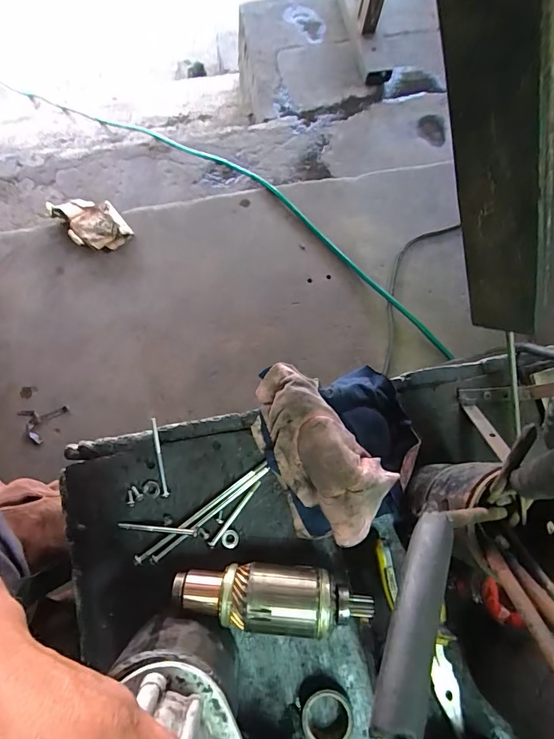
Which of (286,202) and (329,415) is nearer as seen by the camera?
(329,415)

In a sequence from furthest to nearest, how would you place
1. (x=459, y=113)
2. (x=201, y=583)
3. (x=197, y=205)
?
(x=197, y=205), (x=201, y=583), (x=459, y=113)

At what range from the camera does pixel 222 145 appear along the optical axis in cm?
175.3

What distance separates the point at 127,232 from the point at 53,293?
31.7 cm

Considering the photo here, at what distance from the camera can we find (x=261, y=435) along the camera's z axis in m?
0.441

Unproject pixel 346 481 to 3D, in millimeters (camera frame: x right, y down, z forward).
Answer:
(63, 103, 373)

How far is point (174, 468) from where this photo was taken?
43.1cm

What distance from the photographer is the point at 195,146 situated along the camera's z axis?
181.2 centimetres

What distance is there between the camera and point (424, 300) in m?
1.428

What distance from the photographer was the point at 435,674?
0.386 meters

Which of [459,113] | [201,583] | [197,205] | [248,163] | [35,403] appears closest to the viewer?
[459,113]

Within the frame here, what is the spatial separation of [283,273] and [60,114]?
1.877 meters

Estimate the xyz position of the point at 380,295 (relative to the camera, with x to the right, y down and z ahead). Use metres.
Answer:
(0.358, -0.254, 1.420)

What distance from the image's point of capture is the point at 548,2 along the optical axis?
0.325ft

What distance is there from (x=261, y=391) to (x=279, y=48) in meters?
2.030

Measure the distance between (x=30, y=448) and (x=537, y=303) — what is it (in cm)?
137.4

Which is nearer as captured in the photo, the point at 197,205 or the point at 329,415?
the point at 329,415

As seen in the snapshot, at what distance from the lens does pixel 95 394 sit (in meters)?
1.296

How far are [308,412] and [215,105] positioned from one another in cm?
233.2

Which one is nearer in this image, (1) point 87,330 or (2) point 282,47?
(1) point 87,330

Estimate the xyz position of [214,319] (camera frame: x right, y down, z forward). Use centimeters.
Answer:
(-21.3, -16.9, 139.2)

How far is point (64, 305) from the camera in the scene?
1.358 m

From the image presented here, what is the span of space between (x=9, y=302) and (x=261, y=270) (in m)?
0.837
